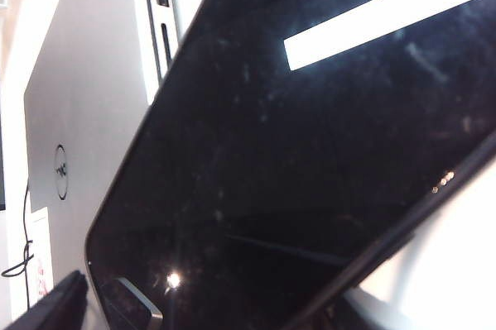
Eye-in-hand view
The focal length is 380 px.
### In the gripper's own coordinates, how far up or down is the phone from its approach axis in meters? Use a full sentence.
To line the gripper up with the phone in its own frame, it must move 0.043 m up.

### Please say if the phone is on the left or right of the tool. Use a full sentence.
Compared with the jaws, the phone is off to the right.

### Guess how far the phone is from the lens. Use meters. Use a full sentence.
Looking through the camera, the phone is about 0.083 m away.

